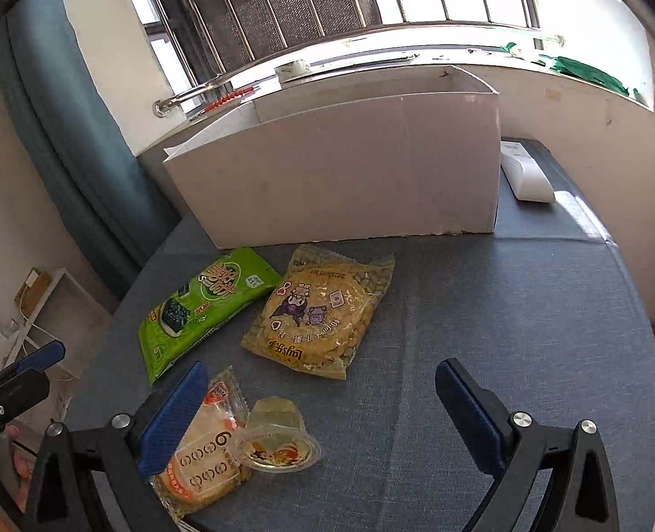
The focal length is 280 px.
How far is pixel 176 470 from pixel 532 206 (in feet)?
1.178

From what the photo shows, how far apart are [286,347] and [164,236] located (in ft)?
2.050

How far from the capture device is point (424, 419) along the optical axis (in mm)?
125

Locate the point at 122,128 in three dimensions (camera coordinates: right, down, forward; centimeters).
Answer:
(-55.2, -39.1, 52.9)

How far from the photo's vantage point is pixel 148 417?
62 mm

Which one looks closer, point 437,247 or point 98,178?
point 437,247

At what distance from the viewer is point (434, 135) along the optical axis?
6.28 inches

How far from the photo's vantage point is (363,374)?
155mm

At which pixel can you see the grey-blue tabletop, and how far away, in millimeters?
[481, 332], 151 millimeters

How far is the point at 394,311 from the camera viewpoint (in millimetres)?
181

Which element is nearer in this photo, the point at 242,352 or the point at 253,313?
the point at 242,352

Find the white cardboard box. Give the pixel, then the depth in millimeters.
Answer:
[347,171], 195 millimeters

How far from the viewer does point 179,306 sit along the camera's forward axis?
0.721ft

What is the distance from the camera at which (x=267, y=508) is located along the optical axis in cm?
10.6

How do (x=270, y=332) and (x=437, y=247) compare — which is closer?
(x=270, y=332)

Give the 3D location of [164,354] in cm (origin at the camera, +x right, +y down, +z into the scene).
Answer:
(-13.2, 7.0, 18.6)

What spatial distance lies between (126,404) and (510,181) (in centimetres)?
43.9

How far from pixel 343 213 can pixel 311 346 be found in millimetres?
116

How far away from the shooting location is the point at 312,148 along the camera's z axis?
186mm
